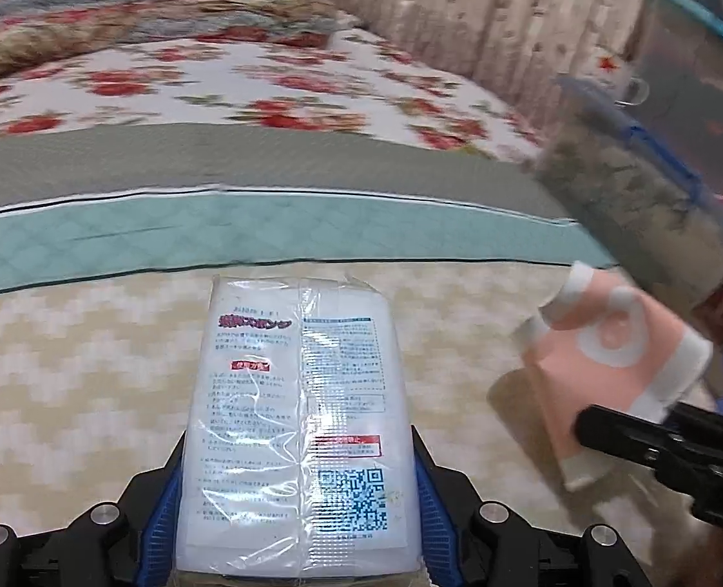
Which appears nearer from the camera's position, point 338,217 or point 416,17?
point 338,217

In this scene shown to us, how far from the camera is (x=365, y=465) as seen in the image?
0.092 meters

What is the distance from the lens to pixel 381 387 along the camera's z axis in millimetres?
109

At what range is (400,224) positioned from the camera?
29.5 cm

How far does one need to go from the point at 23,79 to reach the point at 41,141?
719mm

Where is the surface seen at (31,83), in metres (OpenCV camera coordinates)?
(-0.699, -0.515, 0.560)

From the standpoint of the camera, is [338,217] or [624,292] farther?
[338,217]

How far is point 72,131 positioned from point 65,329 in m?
0.267

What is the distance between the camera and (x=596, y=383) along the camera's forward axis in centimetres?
14.8

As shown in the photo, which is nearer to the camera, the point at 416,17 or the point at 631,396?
the point at 631,396

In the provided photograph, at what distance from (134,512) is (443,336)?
0.178 m

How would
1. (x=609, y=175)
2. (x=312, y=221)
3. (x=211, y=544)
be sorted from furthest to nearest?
(x=609, y=175) → (x=312, y=221) → (x=211, y=544)

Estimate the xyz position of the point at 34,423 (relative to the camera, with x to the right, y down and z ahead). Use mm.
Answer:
(-119, 45, 102)

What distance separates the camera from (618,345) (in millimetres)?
149

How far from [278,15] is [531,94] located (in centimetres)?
91.1

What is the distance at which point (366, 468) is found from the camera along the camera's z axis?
0.091 meters

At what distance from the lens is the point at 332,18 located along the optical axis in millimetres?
1217

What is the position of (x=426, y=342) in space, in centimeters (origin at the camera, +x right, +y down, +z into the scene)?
(3.5, 2.5, 20.7)

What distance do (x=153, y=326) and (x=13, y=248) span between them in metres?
0.109

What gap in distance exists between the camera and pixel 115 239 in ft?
0.613

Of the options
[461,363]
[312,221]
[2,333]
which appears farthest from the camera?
[312,221]

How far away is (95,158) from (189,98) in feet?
1.371

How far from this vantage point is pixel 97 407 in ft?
0.389
